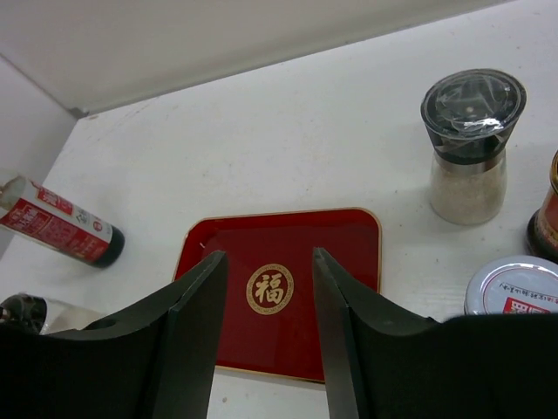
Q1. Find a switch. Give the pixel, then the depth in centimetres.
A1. There isn't a switch in this view.

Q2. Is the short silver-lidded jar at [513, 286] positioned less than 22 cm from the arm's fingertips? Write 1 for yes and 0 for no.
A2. 1

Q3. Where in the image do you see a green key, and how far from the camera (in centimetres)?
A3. This image doesn't seem to have a green key in it.

